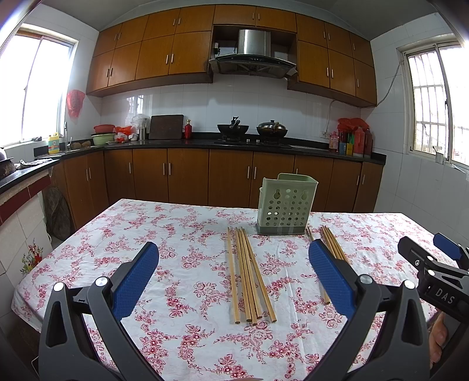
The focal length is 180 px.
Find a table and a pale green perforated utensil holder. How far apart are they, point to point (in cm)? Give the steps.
Table: pixel (175, 234), depth ≈ 40.2 cm
Pale green perforated utensil holder: pixel (285, 209), depth ≈ 41.0 cm
Difference across the image ≈ 26.5 cm
Depth difference = 41.0 - 40.2 = 0.8 cm
Straight-line distance = √(difference across the image² + depth difference²) = √(26.5² + 0.8²) = 26.5 cm
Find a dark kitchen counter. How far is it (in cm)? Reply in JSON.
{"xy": [175, 144], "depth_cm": 150.1}
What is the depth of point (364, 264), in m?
0.298
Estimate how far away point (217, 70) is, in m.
1.685
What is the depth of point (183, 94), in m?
1.857
